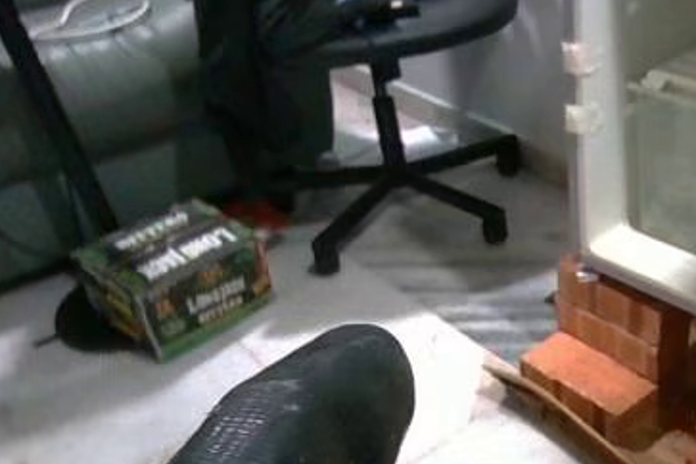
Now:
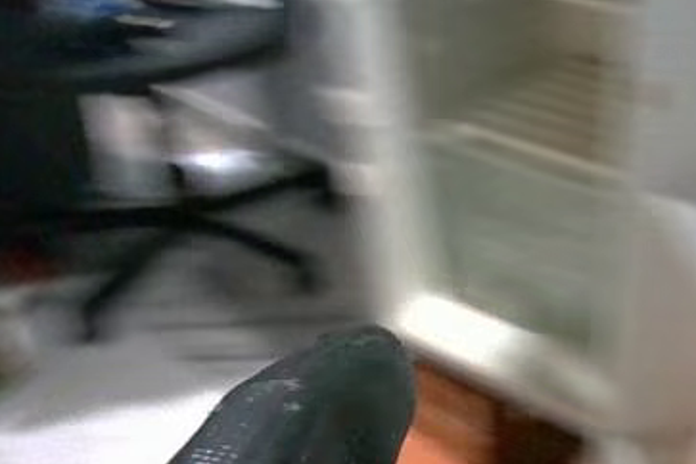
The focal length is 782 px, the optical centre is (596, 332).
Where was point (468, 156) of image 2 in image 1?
[661, 101]
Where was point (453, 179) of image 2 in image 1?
[646, 122]
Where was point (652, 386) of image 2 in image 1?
out of view
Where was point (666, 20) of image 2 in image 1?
out of view
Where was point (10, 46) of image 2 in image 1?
[295, 23]
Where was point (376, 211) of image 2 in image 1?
[582, 148]
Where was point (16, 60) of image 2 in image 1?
[298, 33]
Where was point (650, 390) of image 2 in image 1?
out of view
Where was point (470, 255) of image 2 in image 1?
[655, 191]
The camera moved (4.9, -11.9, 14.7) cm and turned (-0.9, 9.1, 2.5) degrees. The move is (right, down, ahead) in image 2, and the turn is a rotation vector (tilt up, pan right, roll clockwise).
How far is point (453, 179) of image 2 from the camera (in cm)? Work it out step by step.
Same point in image 1: (646, 122)
Lens distortion: small
With the camera's turn undone = (646, 122) rotated by (0.9, -9.1, -2.5) degrees = (512, 109)
Disparity in y = 109 − 179 = -70 px
Pixels from centre = 109 − 332 = -223 px
Depth = (focal length × move down − pixels from centre × move ahead) ÷ disparity = (782 × (-11.9) − (-223) × 14.7) ÷ (-70) = (-9305.8 − (-3278.1)) ÷ (-70) = -6027.7 ÷ (-70) = 86.1 cm
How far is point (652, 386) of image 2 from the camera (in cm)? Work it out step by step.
Same point in image 1: out of view, so can't triangulate
Depth by eye ≈ 54.2 cm
